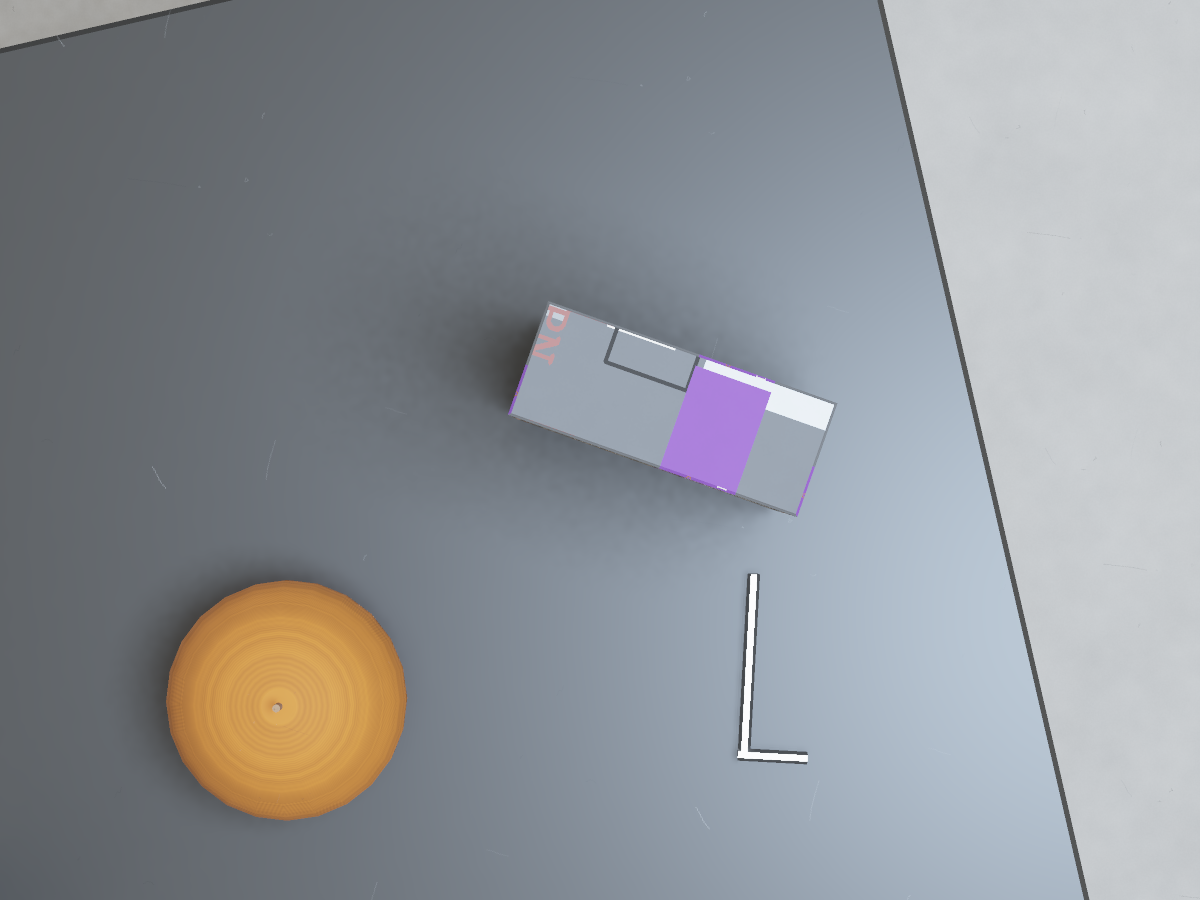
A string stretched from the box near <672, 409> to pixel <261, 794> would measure 21 centimeters.
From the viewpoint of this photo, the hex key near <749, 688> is 140 centimeters away.
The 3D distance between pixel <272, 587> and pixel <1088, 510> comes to 84 centimeters.
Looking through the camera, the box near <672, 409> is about 124 centimeters away.
